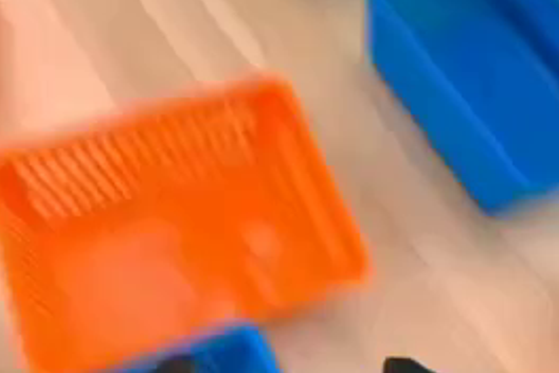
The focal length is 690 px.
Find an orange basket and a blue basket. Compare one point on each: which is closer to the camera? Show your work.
Orange basket: pixel (174, 225), depth ~ 36.0 cm
Blue basket: pixel (528, 75), depth ~ 40.3 cm
Depths: 36.0 < 40.3
Answer: orange basket
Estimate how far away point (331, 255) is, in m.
0.350
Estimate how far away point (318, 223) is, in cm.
35.1
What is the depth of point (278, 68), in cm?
40.2
